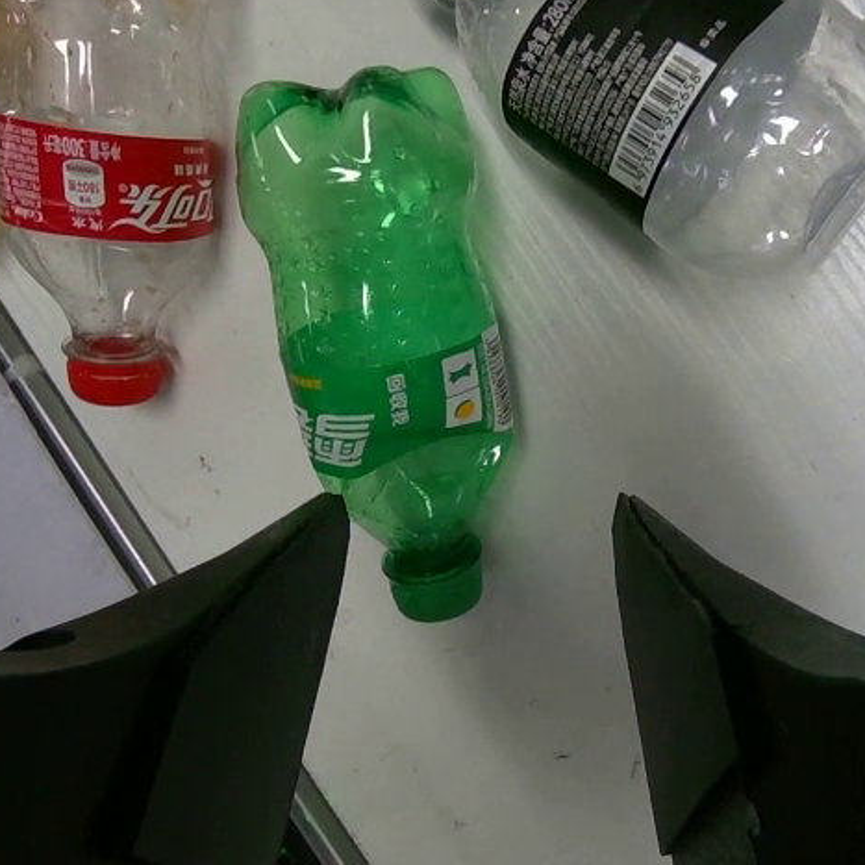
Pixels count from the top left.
Operator: In the camera view, does sliding the red-label bottle near <102, 199> away from the black-label bottle near <693, 89> mean moving it right or left?
(a) left
(b) right
Robot: (a) left
Operator: Measuring how far the red-label bottle near <102, 199> is from the black-label bottle near <693, 89>, with the tape's end hooked on the black-label bottle near <693, 89>, which way does the tape run across the photo: left or right?
(a) left
(b) right
Robot: (a) left
